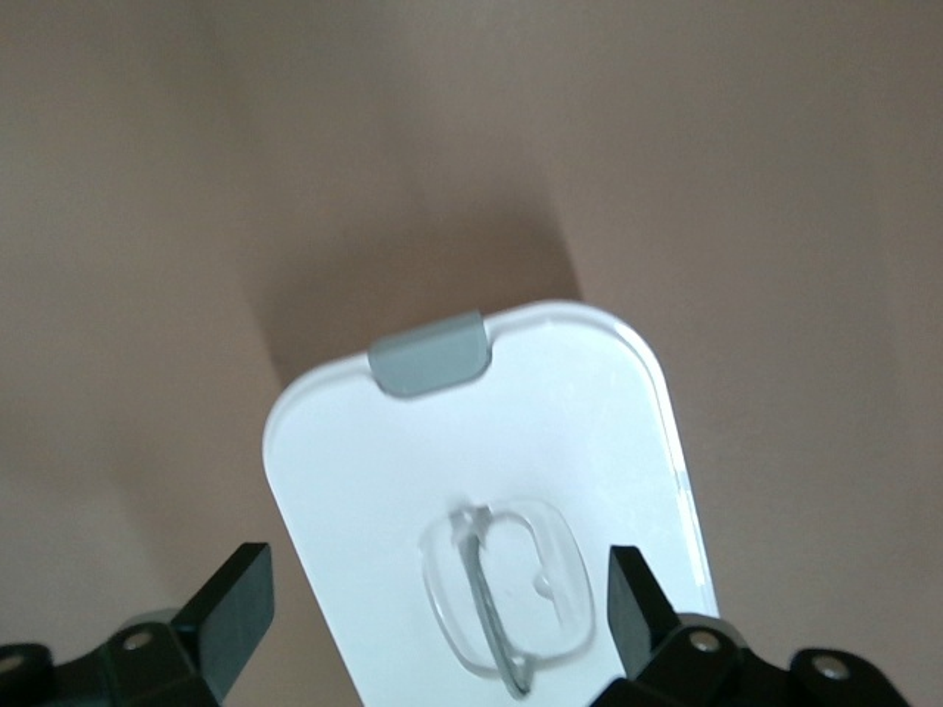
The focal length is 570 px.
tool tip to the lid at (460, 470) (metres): 0.163
